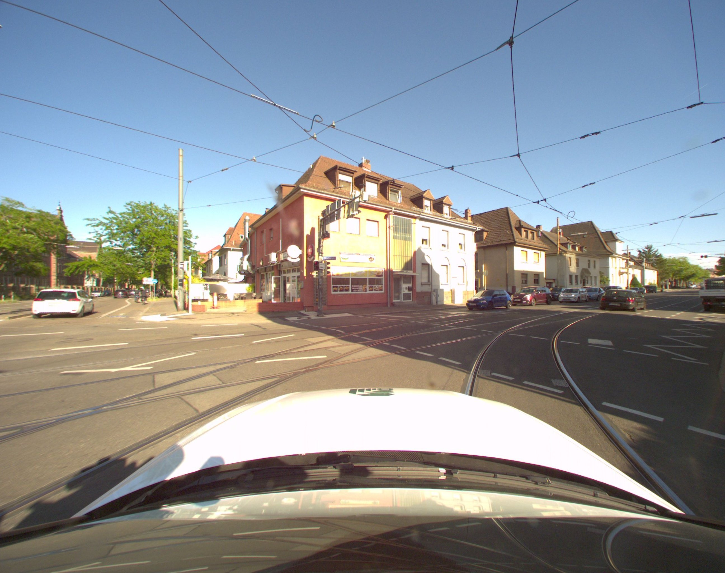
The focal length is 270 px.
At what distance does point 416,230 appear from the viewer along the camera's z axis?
23.0 meters

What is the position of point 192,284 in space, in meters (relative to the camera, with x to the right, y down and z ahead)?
(-11.55, 0.01, 17.91)

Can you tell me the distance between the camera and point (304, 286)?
668 inches

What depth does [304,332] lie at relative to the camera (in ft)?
30.4

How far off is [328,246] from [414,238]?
8.25 m

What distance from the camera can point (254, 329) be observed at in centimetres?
1089

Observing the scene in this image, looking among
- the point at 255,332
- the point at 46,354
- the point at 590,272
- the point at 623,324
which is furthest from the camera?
the point at 590,272

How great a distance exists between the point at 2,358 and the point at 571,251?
5469cm

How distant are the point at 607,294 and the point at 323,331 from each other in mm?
18426

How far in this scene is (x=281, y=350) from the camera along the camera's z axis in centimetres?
671

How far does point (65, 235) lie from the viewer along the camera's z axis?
3884 centimetres

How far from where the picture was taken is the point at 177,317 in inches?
617

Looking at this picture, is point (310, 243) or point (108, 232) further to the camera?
point (108, 232)

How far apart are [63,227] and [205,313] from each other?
44.3 m

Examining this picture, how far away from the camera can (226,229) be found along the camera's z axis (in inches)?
1595

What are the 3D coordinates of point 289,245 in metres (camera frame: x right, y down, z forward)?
(-5.44, -2.75, 19.03)

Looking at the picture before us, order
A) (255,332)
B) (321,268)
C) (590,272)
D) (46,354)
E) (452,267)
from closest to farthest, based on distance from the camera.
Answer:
1. (46,354)
2. (255,332)
3. (321,268)
4. (452,267)
5. (590,272)

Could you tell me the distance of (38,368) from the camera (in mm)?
5413

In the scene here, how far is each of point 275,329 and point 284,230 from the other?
440 inches

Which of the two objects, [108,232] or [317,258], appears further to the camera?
[108,232]

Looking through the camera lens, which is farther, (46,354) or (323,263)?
(323,263)

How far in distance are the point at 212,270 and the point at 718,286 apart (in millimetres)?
63459

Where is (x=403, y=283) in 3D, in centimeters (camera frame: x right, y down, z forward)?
(296, -14, 2213)
